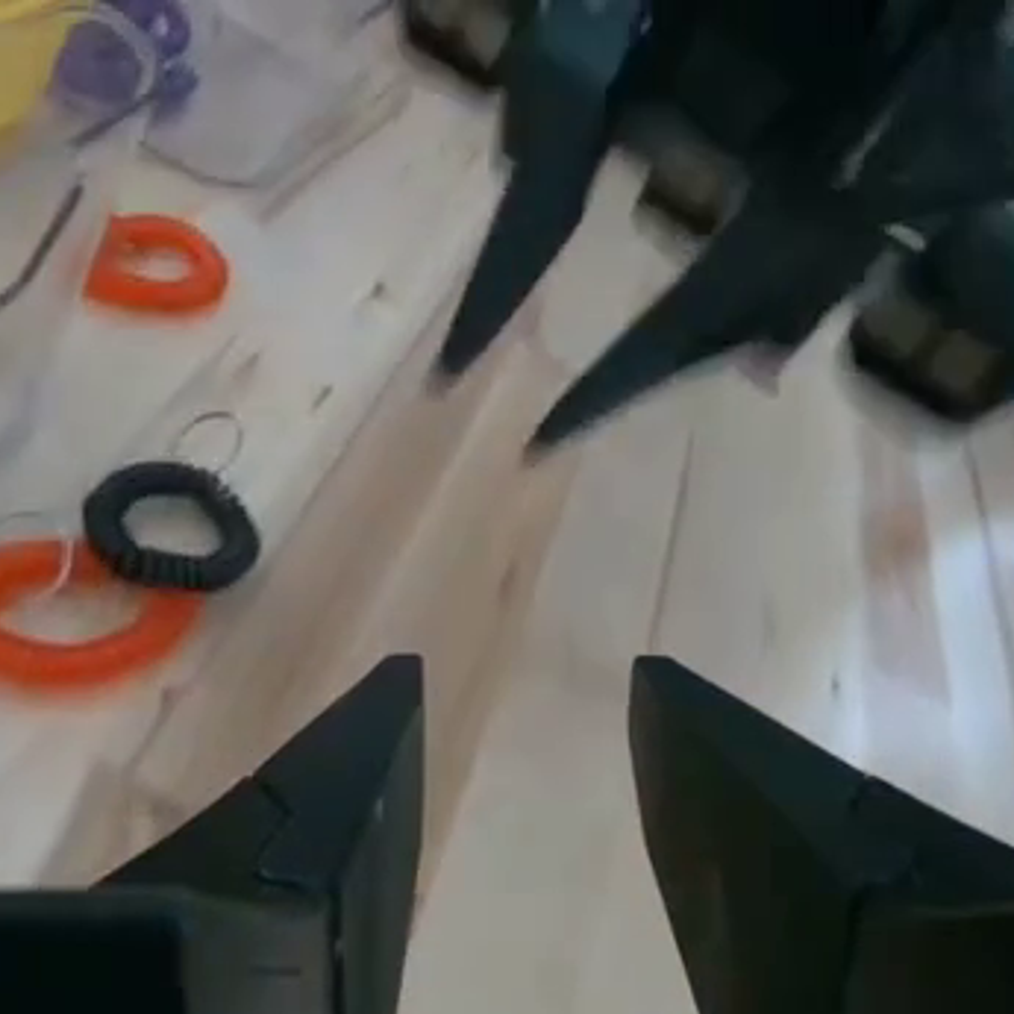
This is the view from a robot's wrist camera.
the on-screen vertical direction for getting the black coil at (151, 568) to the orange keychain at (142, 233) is up
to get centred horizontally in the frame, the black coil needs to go right.
